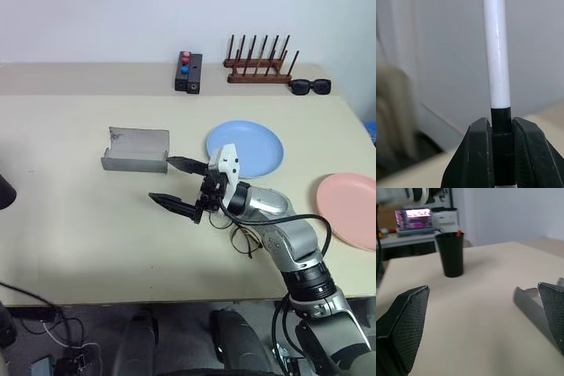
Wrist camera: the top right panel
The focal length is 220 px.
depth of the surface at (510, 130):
9.0 cm.
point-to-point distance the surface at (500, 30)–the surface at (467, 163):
5.6 cm.
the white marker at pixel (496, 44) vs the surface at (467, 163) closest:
The surface at (467, 163).
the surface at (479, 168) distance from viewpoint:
6.3 cm.
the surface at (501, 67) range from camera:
9.2 cm.
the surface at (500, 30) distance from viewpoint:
9.2 cm.
